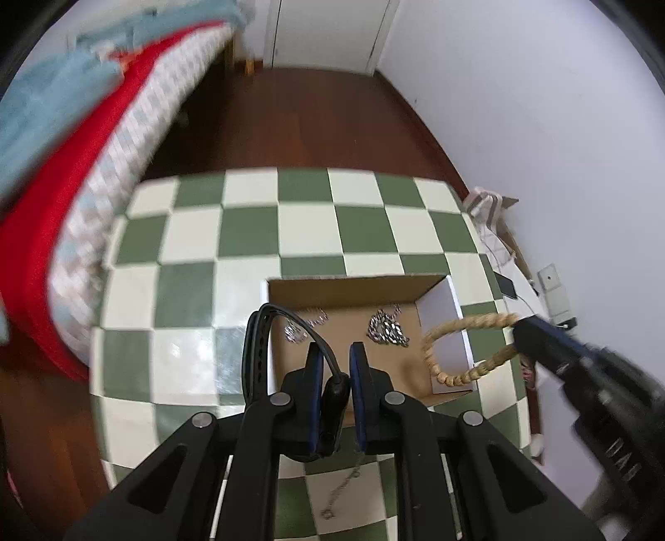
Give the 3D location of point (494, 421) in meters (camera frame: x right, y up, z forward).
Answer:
(0.208, -0.182, 0.247)

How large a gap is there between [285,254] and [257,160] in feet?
2.77

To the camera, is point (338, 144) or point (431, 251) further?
point (338, 144)

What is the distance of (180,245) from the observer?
0.860ft

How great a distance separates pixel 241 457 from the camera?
0.05 m

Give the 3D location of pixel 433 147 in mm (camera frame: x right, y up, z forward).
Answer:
(544, 743, 1189)

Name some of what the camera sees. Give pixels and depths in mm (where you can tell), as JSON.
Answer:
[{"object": "thin silver chain", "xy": [337, 492]}, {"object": "black watch", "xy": [260, 345]}, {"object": "cardboard box", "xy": [357, 286], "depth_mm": 230}, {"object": "green-and-white checkered table", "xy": [249, 232], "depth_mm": 287}]

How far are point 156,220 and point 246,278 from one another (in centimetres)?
15.7

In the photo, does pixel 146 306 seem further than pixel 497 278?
No

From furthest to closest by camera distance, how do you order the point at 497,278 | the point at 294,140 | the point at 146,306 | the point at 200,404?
1. the point at 294,140
2. the point at 497,278
3. the point at 146,306
4. the point at 200,404

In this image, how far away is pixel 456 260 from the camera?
1.108 feet

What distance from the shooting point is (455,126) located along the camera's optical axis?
0.99 meters

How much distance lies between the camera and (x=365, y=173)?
0.37 m

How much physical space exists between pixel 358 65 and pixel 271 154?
1448mm

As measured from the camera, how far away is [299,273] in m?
0.28

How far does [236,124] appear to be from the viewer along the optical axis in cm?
102.4

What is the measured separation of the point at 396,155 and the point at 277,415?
1.31 meters

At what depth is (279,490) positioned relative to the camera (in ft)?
0.59
